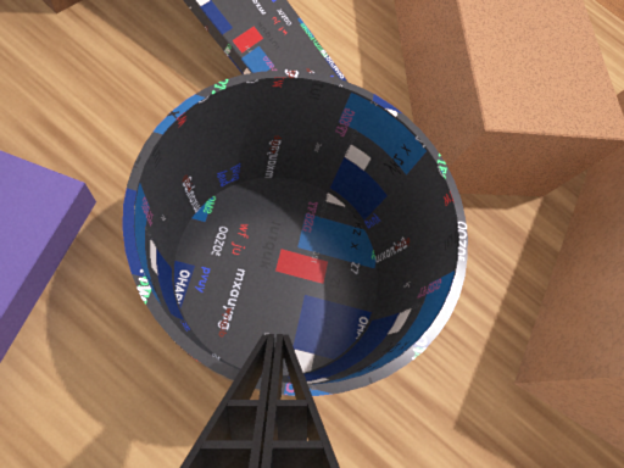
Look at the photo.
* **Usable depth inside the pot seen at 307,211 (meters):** 0.077 metres
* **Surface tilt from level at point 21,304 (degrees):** 90 deg
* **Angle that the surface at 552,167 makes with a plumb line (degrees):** 0 deg
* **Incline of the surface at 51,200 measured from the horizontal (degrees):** 0 deg
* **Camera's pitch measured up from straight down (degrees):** 23 deg
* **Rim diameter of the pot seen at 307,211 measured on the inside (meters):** 0.122 metres
